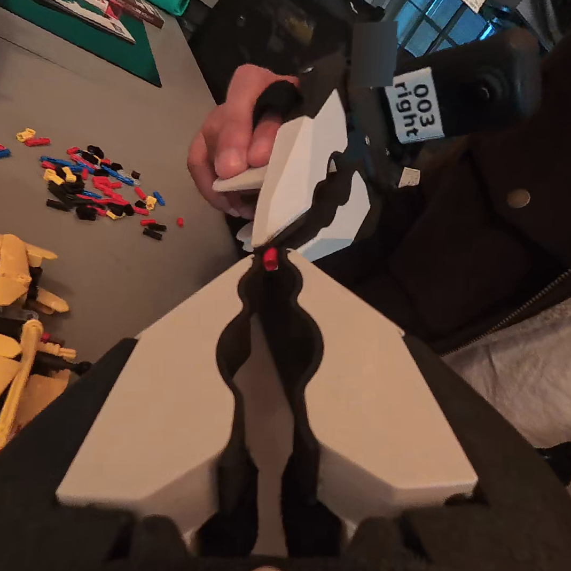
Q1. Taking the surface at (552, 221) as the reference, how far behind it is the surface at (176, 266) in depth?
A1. Roughly 7.7 cm.

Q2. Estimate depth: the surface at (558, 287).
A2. Roughly 28.3 cm.

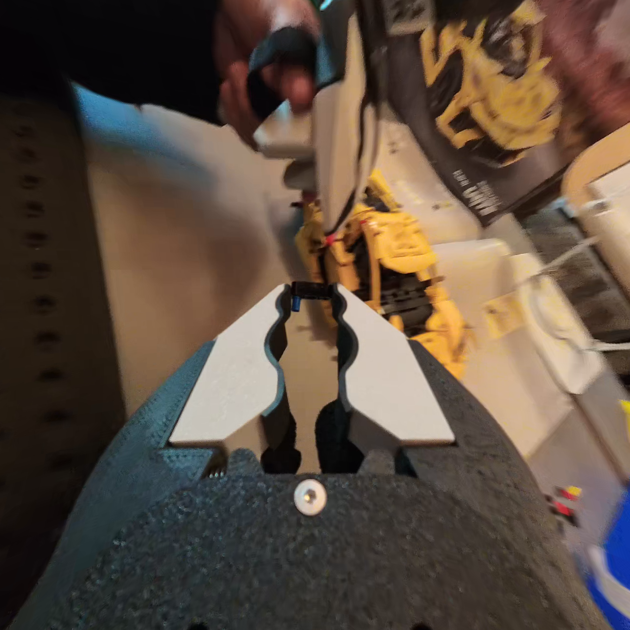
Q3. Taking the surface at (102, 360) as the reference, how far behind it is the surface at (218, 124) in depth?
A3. Roughly 7.1 cm.

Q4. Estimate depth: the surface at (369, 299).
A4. Roughly 22.4 cm.

